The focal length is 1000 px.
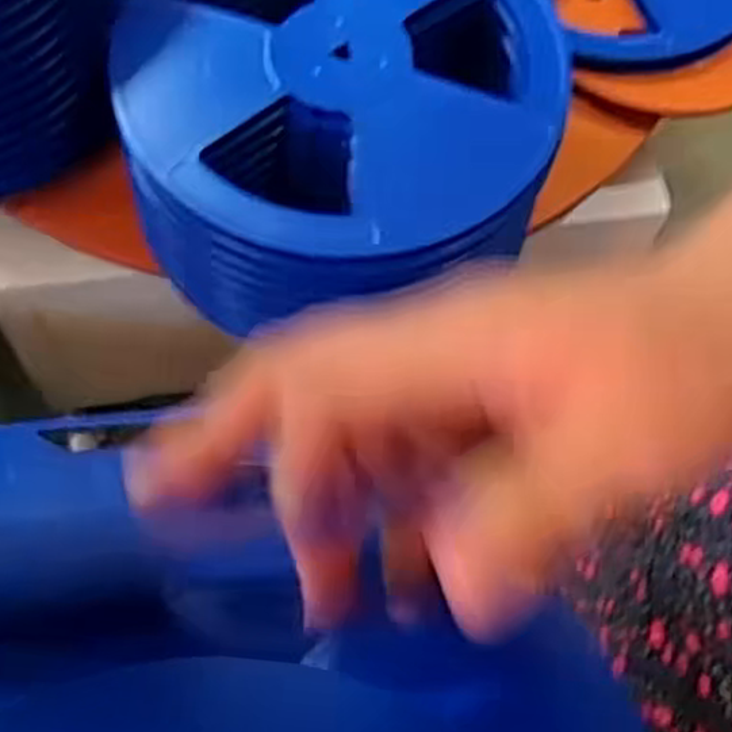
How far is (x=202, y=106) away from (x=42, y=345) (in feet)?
1.443

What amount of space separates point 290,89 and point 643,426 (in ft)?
1.725

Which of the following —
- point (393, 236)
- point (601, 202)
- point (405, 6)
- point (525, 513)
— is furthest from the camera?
point (601, 202)

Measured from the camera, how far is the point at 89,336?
1.031m

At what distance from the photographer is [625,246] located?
1021mm

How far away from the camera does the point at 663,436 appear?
0.741 ft

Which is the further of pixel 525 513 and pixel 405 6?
pixel 405 6

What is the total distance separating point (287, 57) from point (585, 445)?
548mm

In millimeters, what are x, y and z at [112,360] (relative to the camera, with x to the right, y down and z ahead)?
(-273, -5, 1069)

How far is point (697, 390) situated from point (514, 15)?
57.9 centimetres

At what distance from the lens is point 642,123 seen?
934 millimetres

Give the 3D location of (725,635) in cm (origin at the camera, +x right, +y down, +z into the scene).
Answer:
(14.4, 10.9, 40.2)

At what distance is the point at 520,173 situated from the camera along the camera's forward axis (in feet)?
2.248

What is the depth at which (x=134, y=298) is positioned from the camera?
38.72 inches

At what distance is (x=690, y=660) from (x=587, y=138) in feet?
2.071

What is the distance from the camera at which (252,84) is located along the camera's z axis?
693mm

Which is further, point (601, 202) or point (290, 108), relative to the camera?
point (601, 202)

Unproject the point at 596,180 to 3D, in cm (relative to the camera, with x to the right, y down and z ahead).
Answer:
(22.0, -17.7, 96.7)

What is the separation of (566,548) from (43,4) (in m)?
0.655

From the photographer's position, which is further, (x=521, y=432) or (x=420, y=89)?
(x=420, y=89)

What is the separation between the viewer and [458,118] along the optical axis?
699 millimetres

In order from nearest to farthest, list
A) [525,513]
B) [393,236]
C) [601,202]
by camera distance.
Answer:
1. [525,513]
2. [393,236]
3. [601,202]

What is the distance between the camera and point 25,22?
0.719 metres
